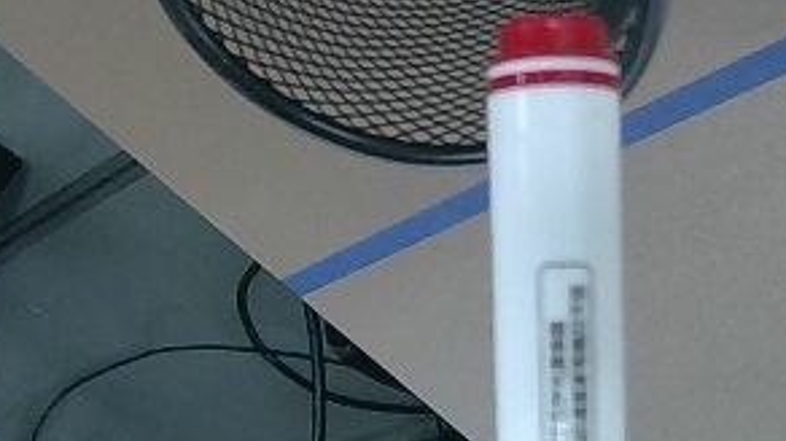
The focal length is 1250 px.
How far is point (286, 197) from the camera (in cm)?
40.5
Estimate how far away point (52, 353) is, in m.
1.90
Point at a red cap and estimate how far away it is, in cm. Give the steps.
Pixel: (542, 33)
Edge pixels: (502, 37), (606, 37)
Size in pixels = 606 - 502 = 104 px
Physical size ~ 1.1 cm
Distance = focal length * physical size / size in pixels = 1250 * 1.1 / 104 = 13.2 cm
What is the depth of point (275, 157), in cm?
39.2
